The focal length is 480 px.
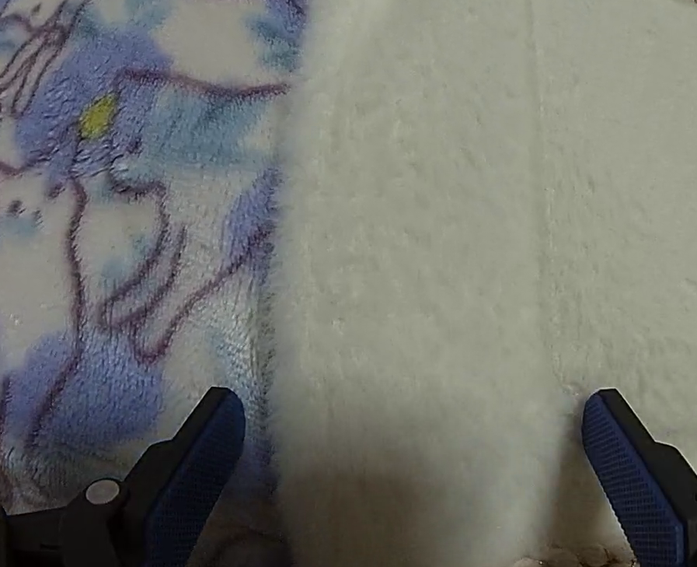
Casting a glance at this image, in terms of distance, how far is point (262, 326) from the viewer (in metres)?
0.111

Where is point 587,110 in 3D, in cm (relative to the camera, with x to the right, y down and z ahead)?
(6.5, -4.8, 11.5)

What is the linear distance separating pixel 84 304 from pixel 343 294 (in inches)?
2.61

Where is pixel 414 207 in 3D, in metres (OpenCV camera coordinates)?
(0.014, -0.016, 0.102)

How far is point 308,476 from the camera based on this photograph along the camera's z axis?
0.315ft

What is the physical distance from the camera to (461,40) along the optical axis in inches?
4.58

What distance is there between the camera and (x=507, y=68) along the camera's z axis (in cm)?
11.5

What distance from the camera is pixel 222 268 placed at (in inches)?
4.37

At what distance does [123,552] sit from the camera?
0.209ft

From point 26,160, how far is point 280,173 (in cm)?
7.8

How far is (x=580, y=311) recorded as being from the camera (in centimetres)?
10.7

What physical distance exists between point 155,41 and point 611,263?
14.2 cm

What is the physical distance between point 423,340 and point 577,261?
4.5 cm

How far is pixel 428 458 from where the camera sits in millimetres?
97

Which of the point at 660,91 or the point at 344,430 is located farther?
the point at 660,91

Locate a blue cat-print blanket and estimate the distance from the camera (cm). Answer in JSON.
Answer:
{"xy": [21, 113], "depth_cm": 11.5}

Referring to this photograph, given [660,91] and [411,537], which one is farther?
[660,91]
